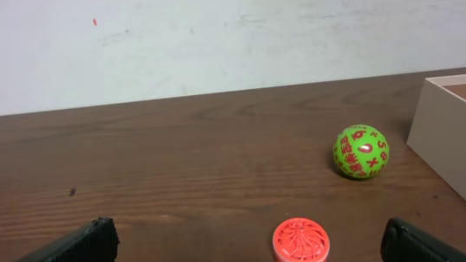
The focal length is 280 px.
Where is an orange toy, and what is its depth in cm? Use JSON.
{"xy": [300, 238], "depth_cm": 26.0}
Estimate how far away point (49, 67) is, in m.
0.54
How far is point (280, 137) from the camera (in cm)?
44.9
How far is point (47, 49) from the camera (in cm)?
52.0
